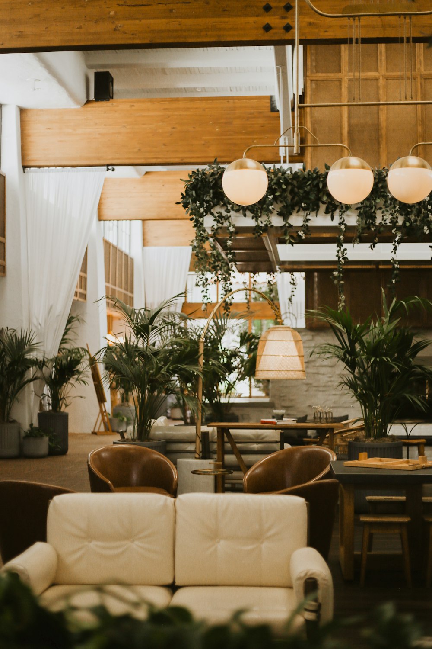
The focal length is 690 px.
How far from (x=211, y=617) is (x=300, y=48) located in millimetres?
6227

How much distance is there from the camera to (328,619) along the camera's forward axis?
257 centimetres

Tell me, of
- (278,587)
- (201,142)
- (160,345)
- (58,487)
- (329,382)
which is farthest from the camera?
(329,382)

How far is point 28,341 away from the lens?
975cm

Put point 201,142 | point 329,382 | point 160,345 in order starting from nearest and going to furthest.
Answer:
point 160,345, point 201,142, point 329,382

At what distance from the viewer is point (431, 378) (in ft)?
17.8

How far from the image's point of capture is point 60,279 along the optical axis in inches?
402

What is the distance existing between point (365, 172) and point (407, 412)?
281 inches

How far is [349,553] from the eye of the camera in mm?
4312

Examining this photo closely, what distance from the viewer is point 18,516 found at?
3662mm

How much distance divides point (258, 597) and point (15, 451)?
7.76 meters

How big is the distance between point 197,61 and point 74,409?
25.4 feet

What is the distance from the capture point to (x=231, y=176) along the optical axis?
3.91m

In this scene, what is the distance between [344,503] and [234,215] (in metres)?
3.26

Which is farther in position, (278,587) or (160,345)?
(160,345)

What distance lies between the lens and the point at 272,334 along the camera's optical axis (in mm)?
5840

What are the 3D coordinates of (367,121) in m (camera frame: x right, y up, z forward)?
(1.56, 2.10, 7.12)

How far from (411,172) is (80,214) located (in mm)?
6962

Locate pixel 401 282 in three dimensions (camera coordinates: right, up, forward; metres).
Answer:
(2.89, 0.65, 10.72)

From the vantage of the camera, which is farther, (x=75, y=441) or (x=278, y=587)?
(x=75, y=441)

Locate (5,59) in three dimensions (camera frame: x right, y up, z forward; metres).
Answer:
(-2.36, 2.98, 7.75)

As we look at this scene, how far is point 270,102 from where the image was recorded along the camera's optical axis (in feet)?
29.5
